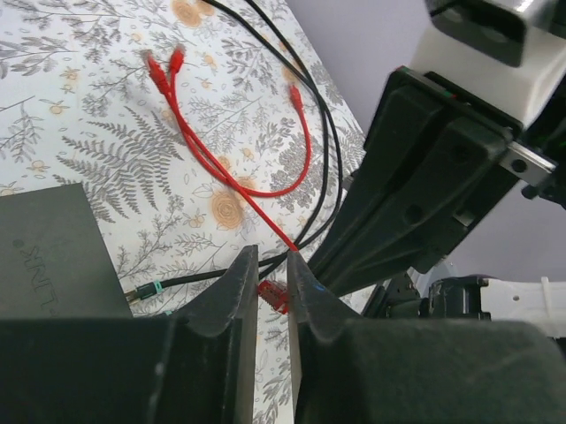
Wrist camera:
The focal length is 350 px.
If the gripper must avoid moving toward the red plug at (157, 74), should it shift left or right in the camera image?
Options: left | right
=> right
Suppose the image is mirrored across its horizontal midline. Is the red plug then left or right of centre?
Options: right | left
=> left
